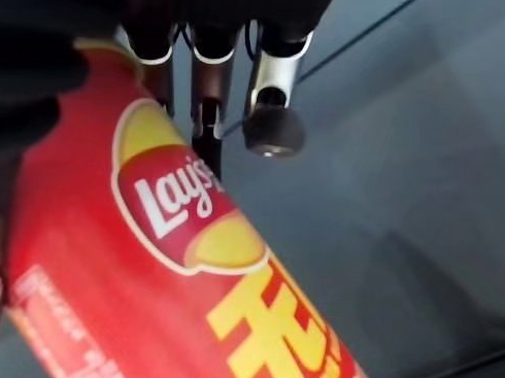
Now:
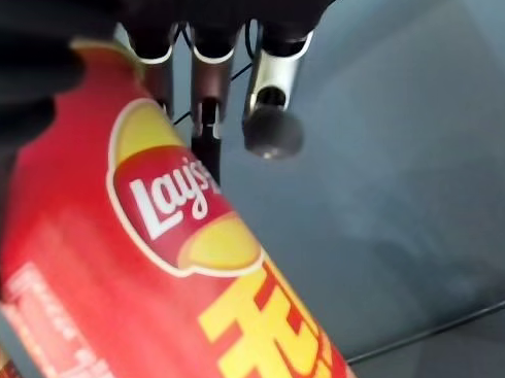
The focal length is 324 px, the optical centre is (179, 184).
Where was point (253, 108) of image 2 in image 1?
on the gripper
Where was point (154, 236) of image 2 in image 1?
moved
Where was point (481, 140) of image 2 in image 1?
[468, 200]
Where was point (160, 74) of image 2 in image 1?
on the gripper
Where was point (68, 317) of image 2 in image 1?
moved
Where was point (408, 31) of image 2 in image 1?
[396, 94]
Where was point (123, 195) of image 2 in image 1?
moved
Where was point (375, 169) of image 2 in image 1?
[367, 222]
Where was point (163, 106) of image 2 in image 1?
on the gripper
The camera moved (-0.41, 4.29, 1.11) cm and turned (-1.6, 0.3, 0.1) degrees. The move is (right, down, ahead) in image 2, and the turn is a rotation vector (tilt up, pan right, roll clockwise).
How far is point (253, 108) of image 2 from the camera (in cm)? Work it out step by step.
Same point in image 1: it moves with the camera, so can't triangulate
Depth by eye: about 11.9 cm
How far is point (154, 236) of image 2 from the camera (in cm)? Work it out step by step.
Same point in image 1: it moved, so can't triangulate
Depth by eye: about 7.9 cm
